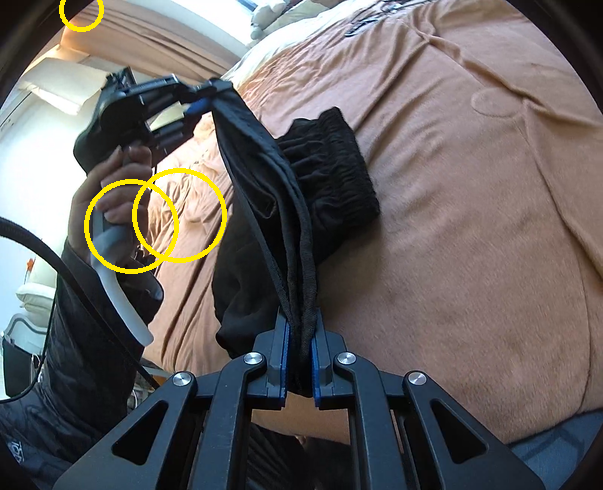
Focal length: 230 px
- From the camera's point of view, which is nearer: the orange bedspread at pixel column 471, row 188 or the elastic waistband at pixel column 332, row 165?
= orange bedspread
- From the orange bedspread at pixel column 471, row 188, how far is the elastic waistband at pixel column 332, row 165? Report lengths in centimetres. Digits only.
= 12.1
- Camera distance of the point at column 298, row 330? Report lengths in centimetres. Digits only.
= 10.5
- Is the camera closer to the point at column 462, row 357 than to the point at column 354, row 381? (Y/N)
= N.
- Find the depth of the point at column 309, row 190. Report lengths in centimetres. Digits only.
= 19.8
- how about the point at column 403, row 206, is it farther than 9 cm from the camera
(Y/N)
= Y.
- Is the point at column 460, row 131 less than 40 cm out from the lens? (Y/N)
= Y.
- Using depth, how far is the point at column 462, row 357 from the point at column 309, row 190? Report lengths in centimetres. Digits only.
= 17.1
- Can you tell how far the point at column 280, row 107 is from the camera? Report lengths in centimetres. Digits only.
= 47.7
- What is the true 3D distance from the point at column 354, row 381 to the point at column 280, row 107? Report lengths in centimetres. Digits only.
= 56.1
